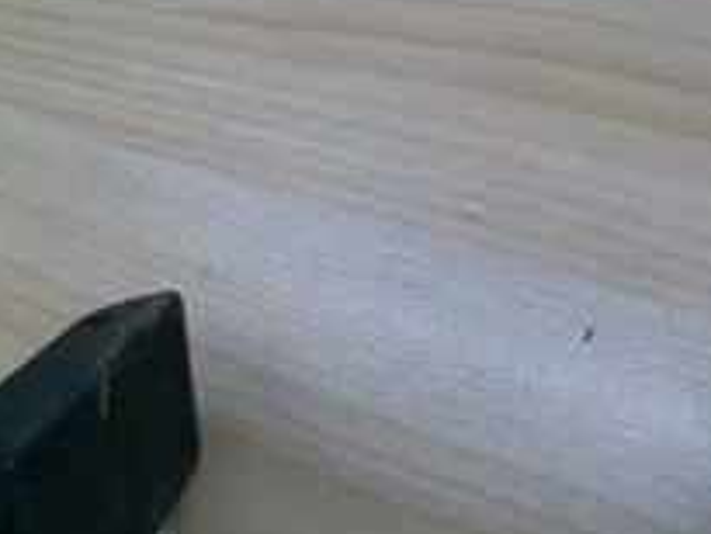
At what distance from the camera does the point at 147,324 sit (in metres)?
0.081

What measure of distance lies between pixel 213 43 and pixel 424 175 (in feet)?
0.154

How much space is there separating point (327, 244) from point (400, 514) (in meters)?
0.042

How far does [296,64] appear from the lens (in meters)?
0.134

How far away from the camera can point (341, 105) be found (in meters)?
0.129

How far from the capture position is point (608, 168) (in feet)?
0.385

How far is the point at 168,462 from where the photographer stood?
0.275ft

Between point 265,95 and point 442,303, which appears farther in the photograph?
point 265,95

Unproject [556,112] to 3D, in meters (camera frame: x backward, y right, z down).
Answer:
(-0.124, 0.034, -0.026)

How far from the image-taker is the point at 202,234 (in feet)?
0.388

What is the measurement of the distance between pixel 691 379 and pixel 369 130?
6.4 cm

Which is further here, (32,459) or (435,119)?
(435,119)

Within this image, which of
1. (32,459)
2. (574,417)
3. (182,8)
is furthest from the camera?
(182,8)

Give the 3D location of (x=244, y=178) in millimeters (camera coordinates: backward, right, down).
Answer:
(-123, -17, -14)

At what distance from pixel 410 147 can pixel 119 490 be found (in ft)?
0.233

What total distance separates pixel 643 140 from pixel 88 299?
3.51 inches

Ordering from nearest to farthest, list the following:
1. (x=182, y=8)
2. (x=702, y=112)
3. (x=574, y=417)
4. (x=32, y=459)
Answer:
1. (x=32, y=459)
2. (x=574, y=417)
3. (x=702, y=112)
4. (x=182, y=8)

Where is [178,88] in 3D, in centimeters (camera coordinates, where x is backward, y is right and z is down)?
(-13.4, -2.9, -3.0)

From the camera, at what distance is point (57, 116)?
5.24 inches

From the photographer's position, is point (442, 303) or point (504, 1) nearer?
point (442, 303)

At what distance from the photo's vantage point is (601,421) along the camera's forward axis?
9.7 centimetres

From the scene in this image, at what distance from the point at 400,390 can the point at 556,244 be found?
3.3cm

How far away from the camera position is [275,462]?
99 millimetres
